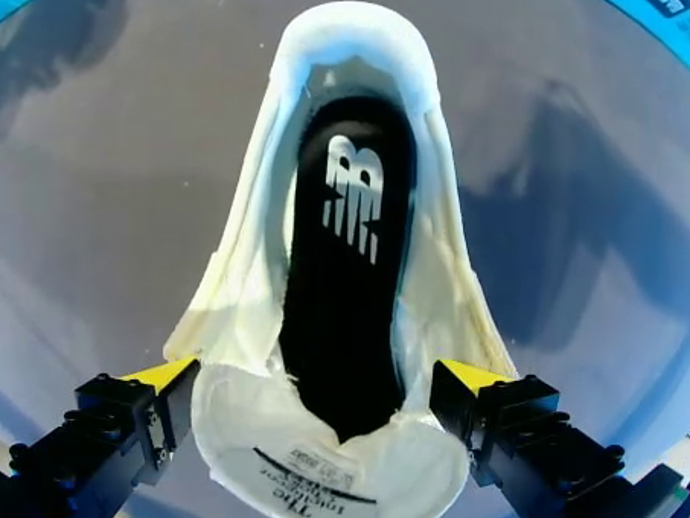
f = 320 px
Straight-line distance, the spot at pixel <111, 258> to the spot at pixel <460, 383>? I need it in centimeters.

22.9 centimeters

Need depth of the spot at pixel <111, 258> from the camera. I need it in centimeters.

18.8 centimeters

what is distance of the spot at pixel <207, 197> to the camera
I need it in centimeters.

18.5 centimeters

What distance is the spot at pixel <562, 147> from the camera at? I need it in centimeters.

18.9 centimeters

